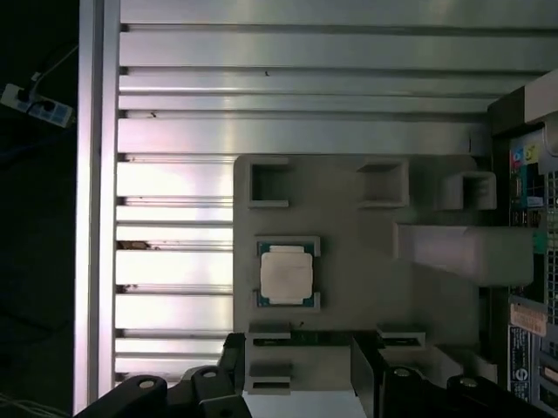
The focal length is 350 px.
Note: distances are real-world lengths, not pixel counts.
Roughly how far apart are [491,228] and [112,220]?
28.3 cm

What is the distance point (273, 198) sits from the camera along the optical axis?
0.976ft

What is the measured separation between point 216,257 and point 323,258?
0.093m

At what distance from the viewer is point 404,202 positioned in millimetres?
260

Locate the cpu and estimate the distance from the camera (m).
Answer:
(287,274), 0.282 m

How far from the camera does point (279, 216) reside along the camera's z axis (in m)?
0.297

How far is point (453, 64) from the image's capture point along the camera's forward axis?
0.304 metres

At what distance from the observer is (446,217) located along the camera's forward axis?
0.299m

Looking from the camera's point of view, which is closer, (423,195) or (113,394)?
(113,394)

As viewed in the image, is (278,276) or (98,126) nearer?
(278,276)

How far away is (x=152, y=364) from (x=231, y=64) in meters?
0.275

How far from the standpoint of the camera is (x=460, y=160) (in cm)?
30.0

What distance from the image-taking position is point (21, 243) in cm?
107.1

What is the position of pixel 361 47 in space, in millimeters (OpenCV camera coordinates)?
(74, -148, 304)

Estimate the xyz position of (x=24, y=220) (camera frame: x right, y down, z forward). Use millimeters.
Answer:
(-791, 21, 1070)

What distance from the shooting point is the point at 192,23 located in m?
0.304

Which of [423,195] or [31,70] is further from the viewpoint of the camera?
[31,70]

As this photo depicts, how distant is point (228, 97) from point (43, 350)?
1173mm
